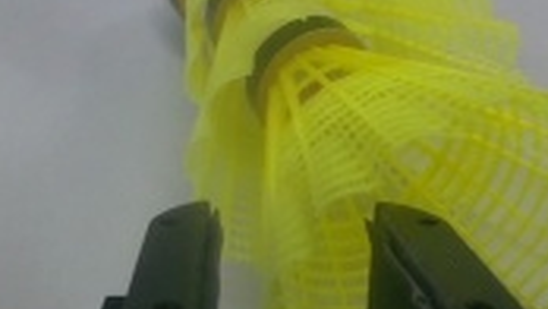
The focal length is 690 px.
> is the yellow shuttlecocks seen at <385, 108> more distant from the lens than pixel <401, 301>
yes
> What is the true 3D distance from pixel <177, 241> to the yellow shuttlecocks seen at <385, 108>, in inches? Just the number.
1.5
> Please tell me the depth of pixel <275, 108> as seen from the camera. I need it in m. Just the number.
0.115
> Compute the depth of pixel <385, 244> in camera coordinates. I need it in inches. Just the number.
3.6
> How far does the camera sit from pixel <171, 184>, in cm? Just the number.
16.5
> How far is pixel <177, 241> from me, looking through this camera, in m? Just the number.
0.086
